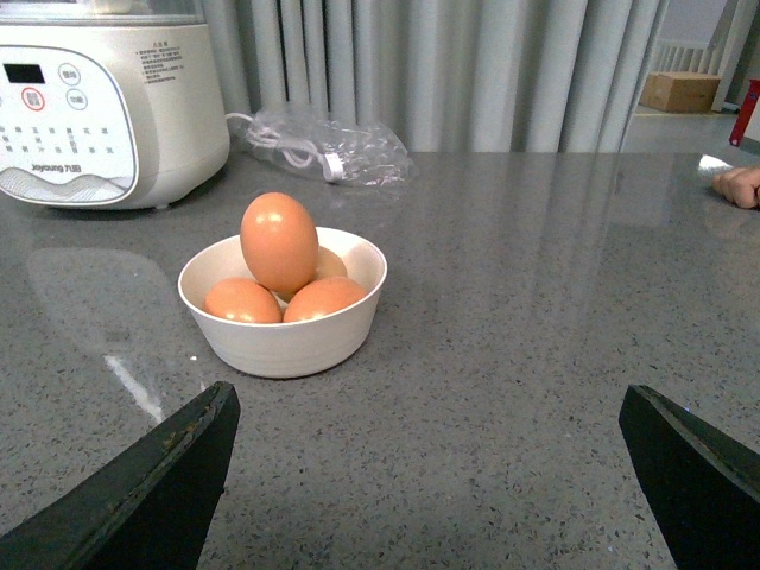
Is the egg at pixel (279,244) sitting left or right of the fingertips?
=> Left
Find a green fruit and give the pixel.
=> No green fruit in view, so I can't say.
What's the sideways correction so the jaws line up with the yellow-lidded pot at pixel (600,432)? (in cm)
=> I can't answer that: there isn't a yellow-lidded pot in the photo.
